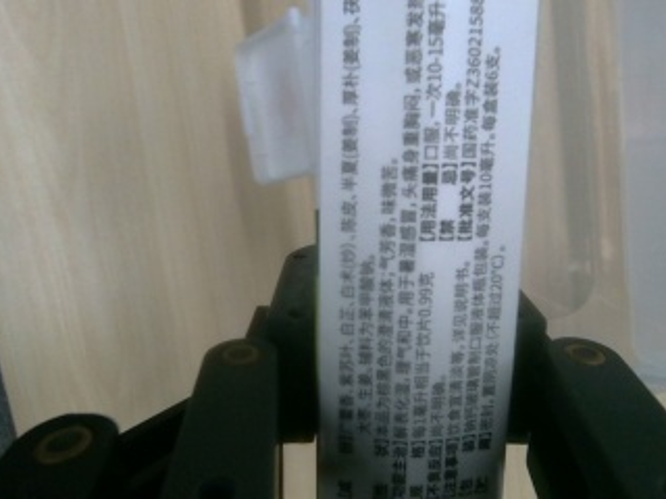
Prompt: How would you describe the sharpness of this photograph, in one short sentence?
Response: The photograph is somewhat soft and grainy, so small details are not crisp.

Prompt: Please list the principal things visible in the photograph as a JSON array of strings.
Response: ["white box with printed Chinese text", "black gripper fingers", "translucent white plastic object", "clear plastic container", "light wood-grain surface"]

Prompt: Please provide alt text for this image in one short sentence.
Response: A black robotic gripper is positioned around a white box printed with Chinese text, above a light wood-grain surface.

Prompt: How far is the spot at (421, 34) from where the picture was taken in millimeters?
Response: 62

